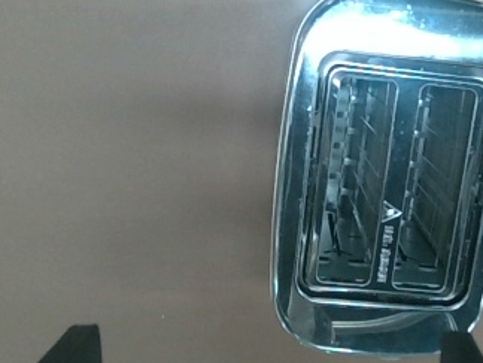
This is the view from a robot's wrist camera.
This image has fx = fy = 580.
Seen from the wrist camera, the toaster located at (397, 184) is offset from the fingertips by 6.8 cm right.
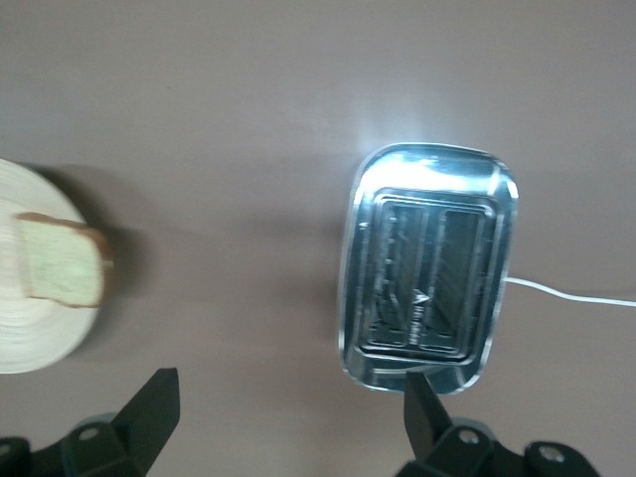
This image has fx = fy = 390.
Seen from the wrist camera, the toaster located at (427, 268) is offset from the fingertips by 11.6 cm right.
